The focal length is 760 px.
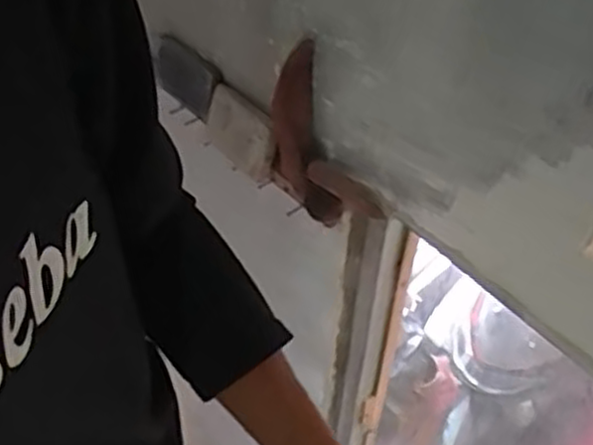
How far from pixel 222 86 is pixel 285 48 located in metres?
0.14

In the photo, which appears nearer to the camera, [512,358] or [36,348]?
[36,348]

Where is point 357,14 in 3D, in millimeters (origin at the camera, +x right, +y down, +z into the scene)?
(52, -180, 653)

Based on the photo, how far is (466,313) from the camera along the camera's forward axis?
196.0 cm

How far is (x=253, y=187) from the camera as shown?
35.09 inches

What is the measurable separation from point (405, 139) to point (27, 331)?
45.0cm

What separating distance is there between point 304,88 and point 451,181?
0.623 feet

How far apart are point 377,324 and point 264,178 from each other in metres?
0.26

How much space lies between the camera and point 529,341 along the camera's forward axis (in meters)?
1.91

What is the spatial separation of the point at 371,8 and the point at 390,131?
114 millimetres

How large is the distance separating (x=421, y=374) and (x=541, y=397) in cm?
51.2

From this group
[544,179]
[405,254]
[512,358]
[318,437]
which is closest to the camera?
[318,437]

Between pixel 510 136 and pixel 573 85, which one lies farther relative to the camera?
pixel 510 136

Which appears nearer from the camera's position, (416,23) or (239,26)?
(416,23)

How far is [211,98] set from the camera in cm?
88.6

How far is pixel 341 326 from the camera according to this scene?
99.5 centimetres

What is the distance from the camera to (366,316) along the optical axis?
973 millimetres

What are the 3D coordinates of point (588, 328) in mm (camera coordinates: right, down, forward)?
(241, 87, 613)

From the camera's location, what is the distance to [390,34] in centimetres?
63.2

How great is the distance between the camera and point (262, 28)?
0.78m

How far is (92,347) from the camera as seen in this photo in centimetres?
35.4

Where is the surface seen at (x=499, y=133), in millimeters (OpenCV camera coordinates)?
(157, -69, 582)

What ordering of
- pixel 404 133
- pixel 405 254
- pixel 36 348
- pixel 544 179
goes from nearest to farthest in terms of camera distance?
pixel 36 348 < pixel 544 179 < pixel 404 133 < pixel 405 254
